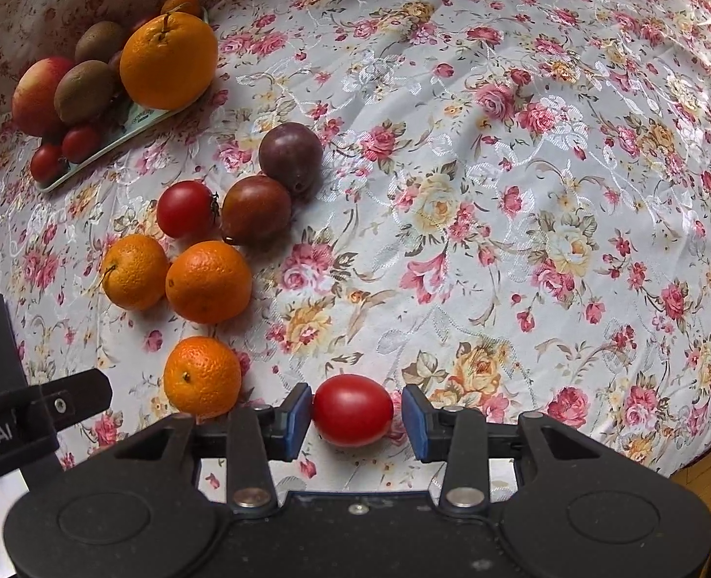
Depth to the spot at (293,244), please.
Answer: 18.7 centimeters.
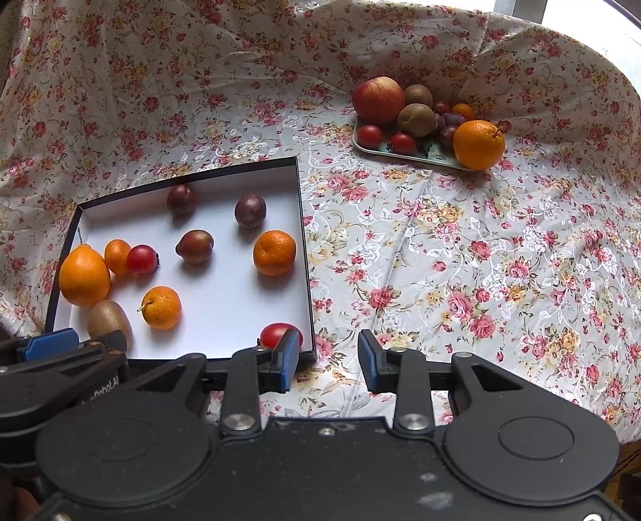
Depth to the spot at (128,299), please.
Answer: 27.7 centimeters.
